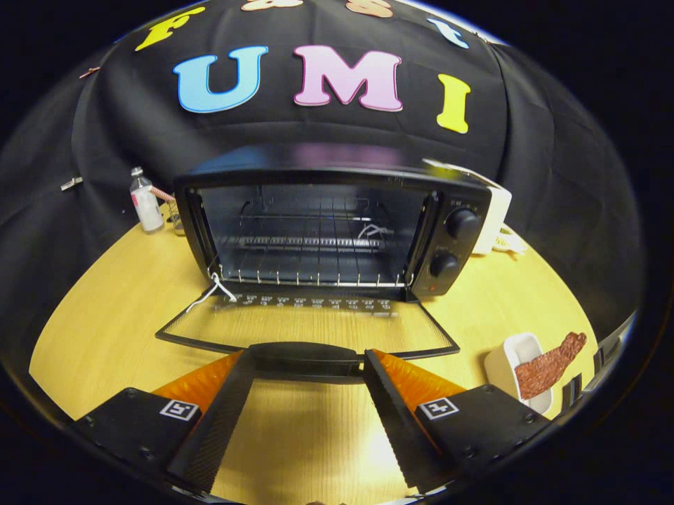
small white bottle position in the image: (145, 203)
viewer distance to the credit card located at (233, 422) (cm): Not found
